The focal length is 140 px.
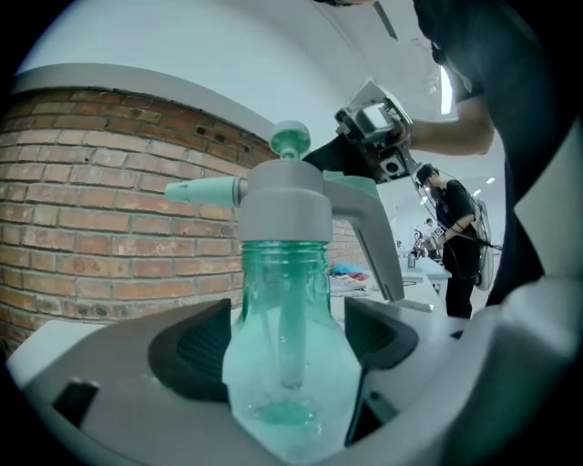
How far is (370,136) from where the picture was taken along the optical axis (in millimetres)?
90

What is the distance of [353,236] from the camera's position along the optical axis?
1339 millimetres

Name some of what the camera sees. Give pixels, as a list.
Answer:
- bottle (287, 355)
- person (455, 240)

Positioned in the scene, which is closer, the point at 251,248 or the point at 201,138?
the point at 251,248

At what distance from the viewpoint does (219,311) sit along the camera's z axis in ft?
0.210

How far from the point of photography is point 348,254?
1.182m

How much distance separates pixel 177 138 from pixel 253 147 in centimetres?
30.5

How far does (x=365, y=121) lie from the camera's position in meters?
0.083

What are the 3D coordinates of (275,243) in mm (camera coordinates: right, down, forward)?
(-7, 4, 61)

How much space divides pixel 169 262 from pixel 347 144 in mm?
479

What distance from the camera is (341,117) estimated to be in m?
0.163

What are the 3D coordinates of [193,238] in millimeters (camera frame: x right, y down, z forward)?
(-287, 16, 355)

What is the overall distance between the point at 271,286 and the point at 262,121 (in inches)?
22.53

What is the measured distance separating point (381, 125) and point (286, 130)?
3.44 inches

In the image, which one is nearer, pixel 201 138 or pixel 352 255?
pixel 201 138

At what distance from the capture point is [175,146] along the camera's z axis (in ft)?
1.015

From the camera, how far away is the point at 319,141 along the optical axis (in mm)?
677

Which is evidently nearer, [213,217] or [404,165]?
[404,165]
